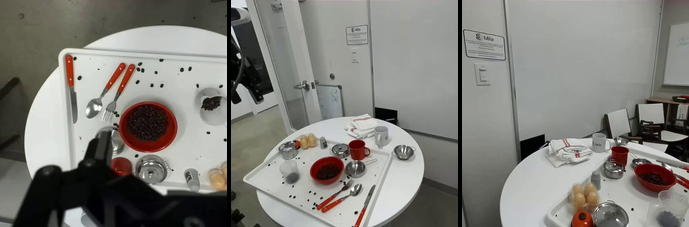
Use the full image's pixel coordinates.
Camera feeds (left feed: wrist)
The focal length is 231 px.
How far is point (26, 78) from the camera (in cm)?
155.5
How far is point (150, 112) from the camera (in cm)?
66.1
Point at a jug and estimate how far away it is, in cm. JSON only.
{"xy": [222, 114], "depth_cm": 67.4}
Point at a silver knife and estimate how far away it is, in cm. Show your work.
Pixel: (72, 91)
Opposite edges: (68, 54), (75, 122)
Apparent size = sqrt((75 - 68)^2 + (122 - 54)^2) = 68 px
Physical size ≈ 21.0 cm
Distance from the camera = focal length * physical size / apparent size = 231 * 21.0 / 68 = 71.3 cm
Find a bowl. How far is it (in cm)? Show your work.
Pixel: (146, 145)
Opposite edges: (119, 127), (177, 127)
Apparent size = 177 - 119 = 58 px
Physical size ≈ 16.5 cm
Distance from the camera = focal length * physical size / apparent size = 231 * 16.5 / 58 = 65.7 cm
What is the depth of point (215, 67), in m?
0.617
